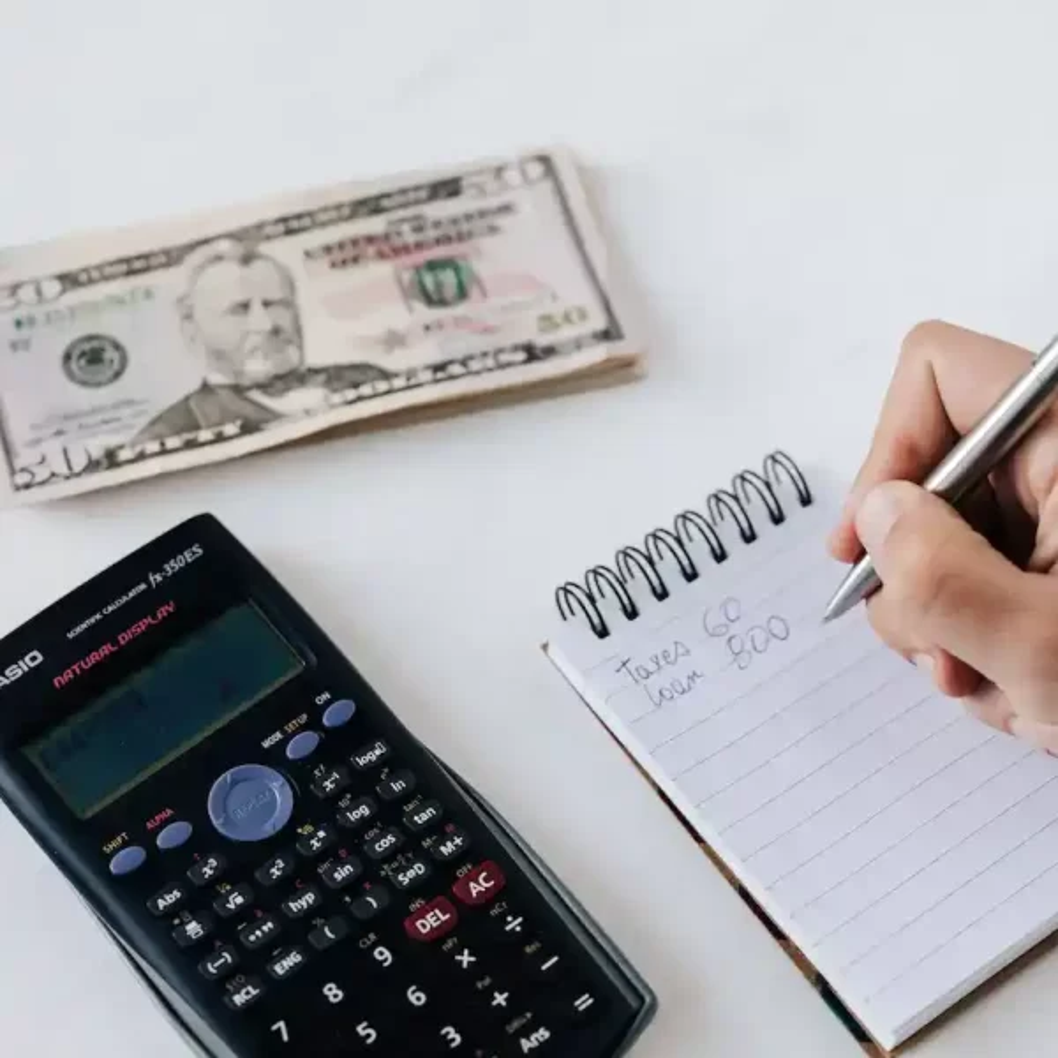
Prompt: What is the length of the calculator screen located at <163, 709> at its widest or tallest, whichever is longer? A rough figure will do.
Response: Around 0.06 m

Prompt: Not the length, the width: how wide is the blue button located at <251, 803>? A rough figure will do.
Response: Around 0.02 m

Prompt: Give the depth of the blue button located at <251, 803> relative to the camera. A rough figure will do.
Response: Around 0.46 m

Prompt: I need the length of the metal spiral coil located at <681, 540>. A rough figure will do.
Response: Around 0.06 m

